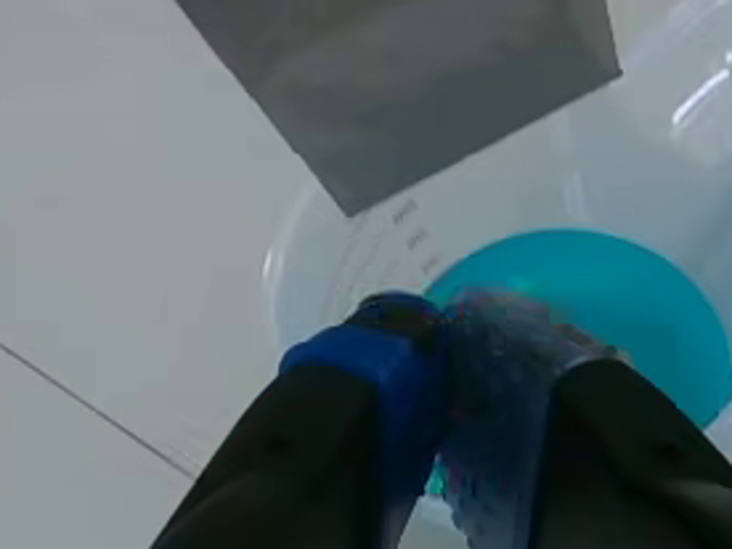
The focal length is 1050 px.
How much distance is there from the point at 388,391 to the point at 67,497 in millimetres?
219

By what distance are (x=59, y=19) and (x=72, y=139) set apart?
5.7cm

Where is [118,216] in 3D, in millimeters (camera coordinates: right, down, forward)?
(-81, -19, 340)

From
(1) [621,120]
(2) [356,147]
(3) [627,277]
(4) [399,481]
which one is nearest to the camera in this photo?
(4) [399,481]

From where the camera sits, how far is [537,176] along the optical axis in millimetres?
236

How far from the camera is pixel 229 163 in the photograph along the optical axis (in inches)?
13.16

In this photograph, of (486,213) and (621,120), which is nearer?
(621,120)

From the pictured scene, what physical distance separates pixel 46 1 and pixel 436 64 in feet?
0.984

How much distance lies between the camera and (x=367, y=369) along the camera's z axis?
0.108 meters

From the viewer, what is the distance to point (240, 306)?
0.310m

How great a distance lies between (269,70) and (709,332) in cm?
13.9

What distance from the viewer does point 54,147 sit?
1.187 feet

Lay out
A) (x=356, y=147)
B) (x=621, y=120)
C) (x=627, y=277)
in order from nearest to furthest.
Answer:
(x=356, y=147) < (x=621, y=120) < (x=627, y=277)

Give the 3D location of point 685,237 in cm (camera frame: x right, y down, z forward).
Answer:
(7.0, -0.8, 23.2)

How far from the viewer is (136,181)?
1.127 feet

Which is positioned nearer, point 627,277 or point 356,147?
point 356,147

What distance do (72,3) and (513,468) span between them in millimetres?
327

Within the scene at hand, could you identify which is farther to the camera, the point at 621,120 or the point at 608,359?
the point at 621,120

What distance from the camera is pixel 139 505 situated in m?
0.293

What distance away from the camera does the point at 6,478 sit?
311mm

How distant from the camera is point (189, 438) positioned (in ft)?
0.974

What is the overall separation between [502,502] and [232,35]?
6.2 cm

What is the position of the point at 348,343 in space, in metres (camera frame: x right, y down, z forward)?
(-0.002, 0.008, 0.113)
